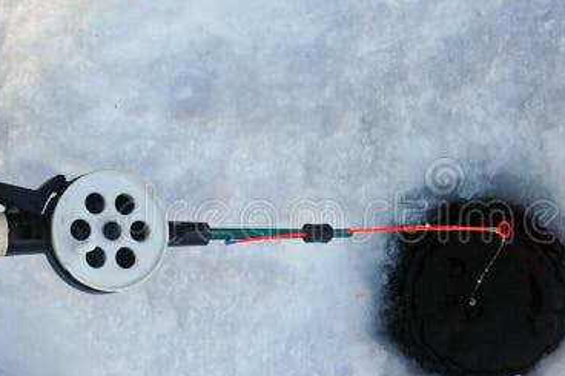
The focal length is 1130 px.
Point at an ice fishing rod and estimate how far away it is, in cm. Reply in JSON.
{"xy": [126, 230], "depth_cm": 58.1}
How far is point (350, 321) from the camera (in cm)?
75.8
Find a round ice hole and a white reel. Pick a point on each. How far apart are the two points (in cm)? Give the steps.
Round ice hole: at (487, 306), depth ≈ 79.2 cm
White reel: at (108, 230), depth ≈ 57.9 cm
Offset in the image plane ≈ 22.8 cm
Depth offset = 79.2 - 57.9 = 21.3 cm
Total distance = sqrt(offset in the image plane^2 + depth offset^2) = sqrt(22.8^2 + 21.3^2) = 31.2 cm
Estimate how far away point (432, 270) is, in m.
0.79
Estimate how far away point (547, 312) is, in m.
0.78
